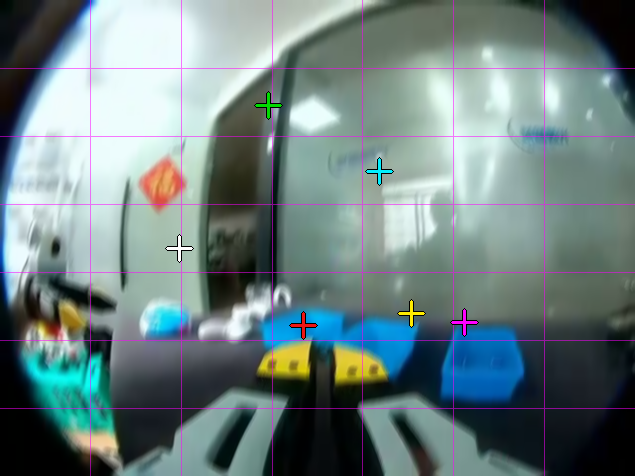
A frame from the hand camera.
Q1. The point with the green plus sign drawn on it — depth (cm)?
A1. The picture puts the point with the green plus sign drawn on it at a depth of 94.4 cm.

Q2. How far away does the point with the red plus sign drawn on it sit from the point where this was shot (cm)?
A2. Relative to the camera, the point with the red plus sign drawn on it sits at a depth of 50.2 cm.

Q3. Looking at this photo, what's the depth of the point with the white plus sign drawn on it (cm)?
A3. In camera coordinates, the point with the white plus sign drawn on it has a depth of 132.9 cm.

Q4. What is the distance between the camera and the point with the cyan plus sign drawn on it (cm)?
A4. The distance from the camera to the point with the cyan plus sign drawn on it is 63.8 cm.

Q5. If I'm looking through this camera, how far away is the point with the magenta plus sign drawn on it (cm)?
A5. From the lens, the point with the magenta plus sign drawn on it is about 46.9 cm away.

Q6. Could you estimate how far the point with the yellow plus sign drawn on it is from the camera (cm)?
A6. In this image, the depth of the point with the yellow plus sign drawn on it is roughly 57.9 cm.

